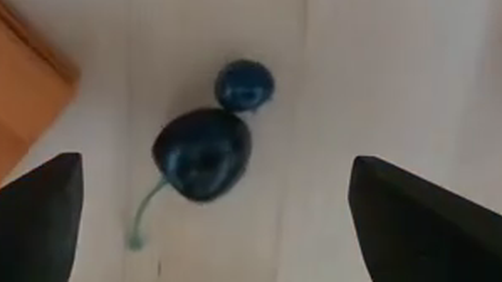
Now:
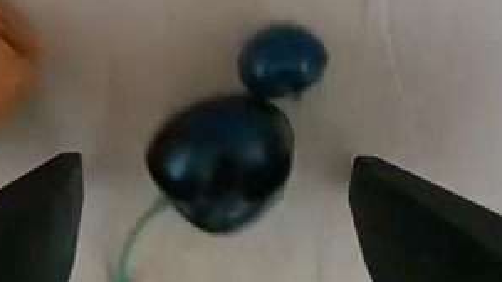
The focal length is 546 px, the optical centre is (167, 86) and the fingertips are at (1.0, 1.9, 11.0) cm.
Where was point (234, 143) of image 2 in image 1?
[211, 142]
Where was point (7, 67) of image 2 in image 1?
[58, 91]
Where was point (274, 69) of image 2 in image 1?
[238, 92]
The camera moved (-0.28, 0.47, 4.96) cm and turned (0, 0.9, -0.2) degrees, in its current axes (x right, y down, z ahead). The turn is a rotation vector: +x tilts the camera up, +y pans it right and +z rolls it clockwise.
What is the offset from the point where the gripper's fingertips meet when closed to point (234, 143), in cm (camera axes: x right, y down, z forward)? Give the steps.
In image 1: (211, 142)
Lens distortion: small
Without the rotation = (211, 142) rotated by (0, -0.9, 0.2) degrees = (202, 142)
Shift in x = 202 - 234 = -32 px
Pixels from centre = 202 - 167 = 35 px
Depth = (focal length × move right - pixels from centre × move ahead) / shift = (546 × (-0.28) - 35 × 4.96) / (-32) = (-152.88 - 173.6) / (-32) = -326.48 / (-32) = 10.2 cm
Right of the camera = (x - centre x) × depth / focal length = (234 - 167) × 10.2 / 546 = 1.3 cm
Down from the camera = (y - centre y) × depth / focal length = (143 - 86) × 10.2 / 546 = 1.1 cm
From the fingertips = (right, down, depth) - fingertips = (1.3, 1.1, 10.2) - (1.0, 1.9, 11.0) = (0.3, -0.8, -0.8) cm
Would closing now pinch that exact spot? maybe
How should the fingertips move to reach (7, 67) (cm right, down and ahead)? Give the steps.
In image 1: (58, 91)
Lens distortion: small
Without the rotation = (58, 91) rotated by (0, -0.9, 0.2) degrees = (49, 91)
Shift in x = 49 - 7 = 42 px
Pixels from centre = 49 - 167 = -118 px
Depth = (focal length × move right - pixels from centre × move ahead) / shift = (546 × (-0.28) - (-118) × 4.96) / 42 = (-152.88 - (-585.28)) / 42 = 432.4 / 42 = 10.3 cm
Right of the camera = (x - centre x) × depth / focal length = (7 - 167) × 10.3 / 546 = -3.0 cm
Down from the camera = (y - centre y) × depth / focal length = (67 - 86) × 10.3 / 546 = -0.4 cm
From the fingertips = (right, down, depth) - fingertips = (-3.0, -0.4, 10.3) - (1.0, 1.9, 11.0) = (-4.0, -2.3, -0.7) cm
Would closing now pinch that exact spot? no
